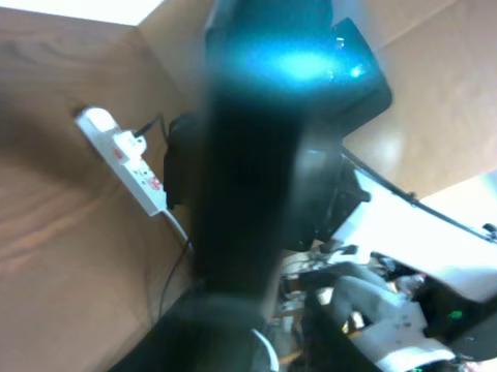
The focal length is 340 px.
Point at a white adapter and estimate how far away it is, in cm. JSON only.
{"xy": [120, 149], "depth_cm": 54.1}
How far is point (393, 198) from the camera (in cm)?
29.3
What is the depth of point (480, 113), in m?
0.793
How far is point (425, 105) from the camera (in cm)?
82.2
